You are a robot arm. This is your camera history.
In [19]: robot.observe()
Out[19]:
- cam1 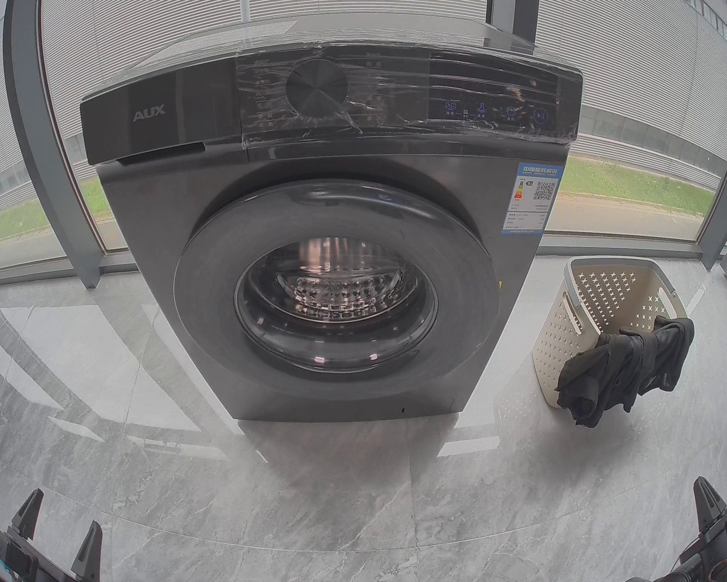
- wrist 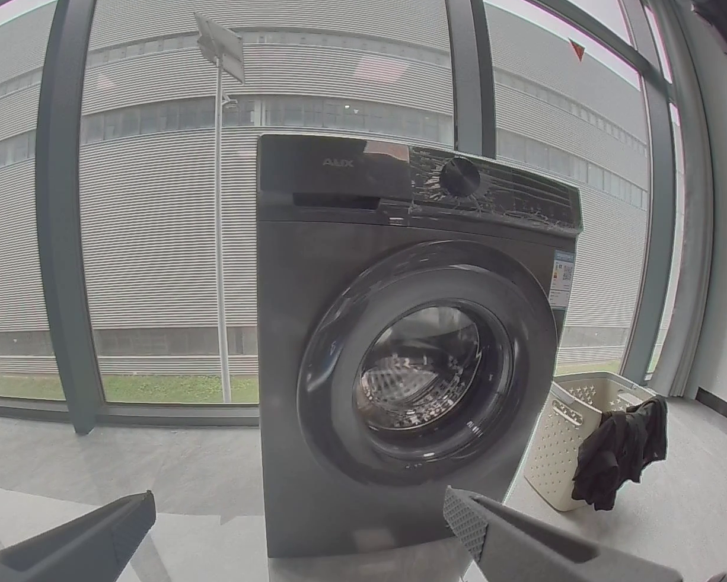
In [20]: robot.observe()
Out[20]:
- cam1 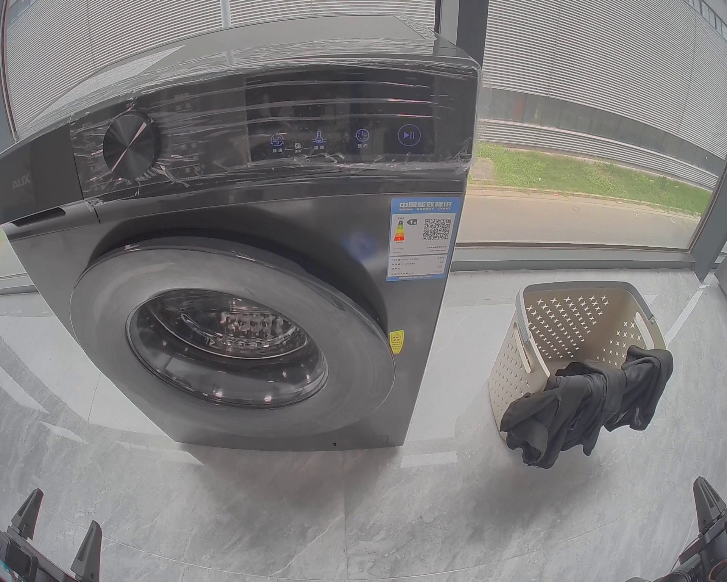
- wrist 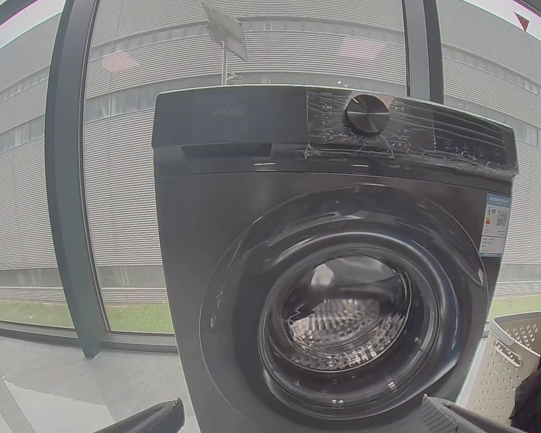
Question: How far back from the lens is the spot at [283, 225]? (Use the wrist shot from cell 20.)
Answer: 333 millimeters.

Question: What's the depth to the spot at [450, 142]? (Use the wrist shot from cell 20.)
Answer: 323 millimeters.

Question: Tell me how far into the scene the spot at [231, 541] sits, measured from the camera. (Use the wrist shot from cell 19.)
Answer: 531 millimeters.

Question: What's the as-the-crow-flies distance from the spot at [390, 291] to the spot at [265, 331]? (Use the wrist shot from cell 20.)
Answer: 237 millimeters.

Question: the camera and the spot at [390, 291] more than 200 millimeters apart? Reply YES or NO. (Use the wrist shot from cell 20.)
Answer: YES.

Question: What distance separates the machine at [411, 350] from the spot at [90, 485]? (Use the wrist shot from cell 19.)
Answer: 990 millimeters.

